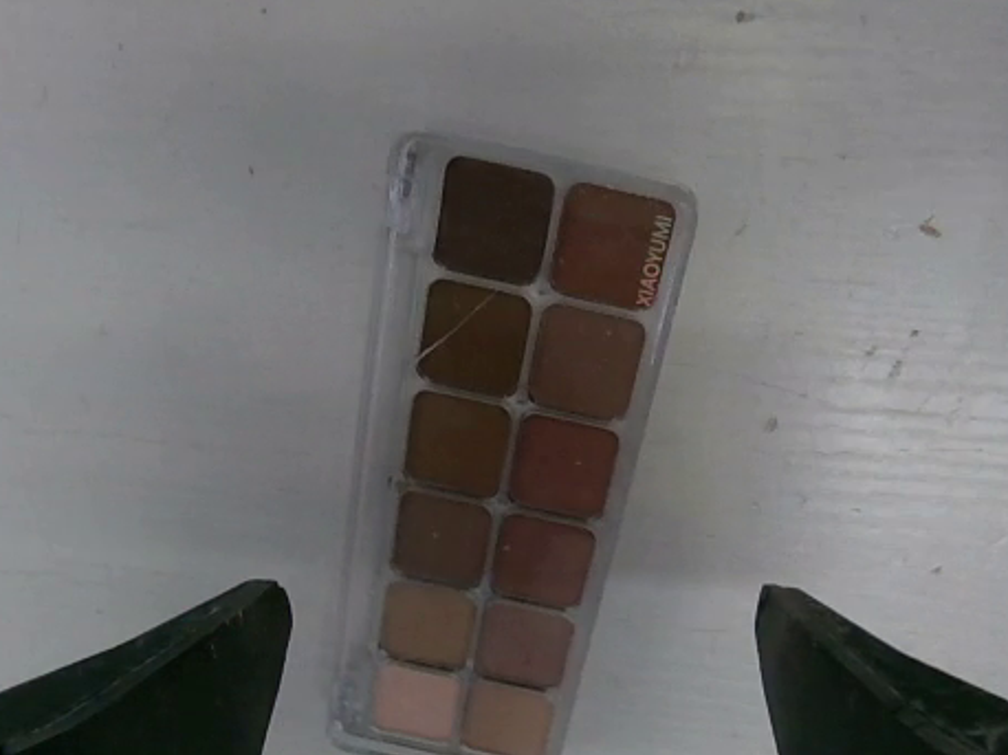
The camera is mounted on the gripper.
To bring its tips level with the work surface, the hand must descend 3.2 cm.
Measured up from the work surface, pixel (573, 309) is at 0.0 cm.
